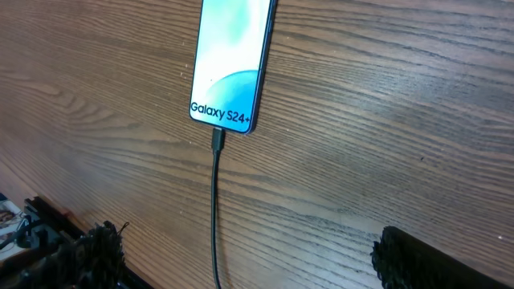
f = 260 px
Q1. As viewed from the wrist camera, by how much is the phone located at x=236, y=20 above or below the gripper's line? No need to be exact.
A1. 3 inches up

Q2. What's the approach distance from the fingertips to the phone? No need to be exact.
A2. 7 inches

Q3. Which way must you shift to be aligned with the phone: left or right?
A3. left

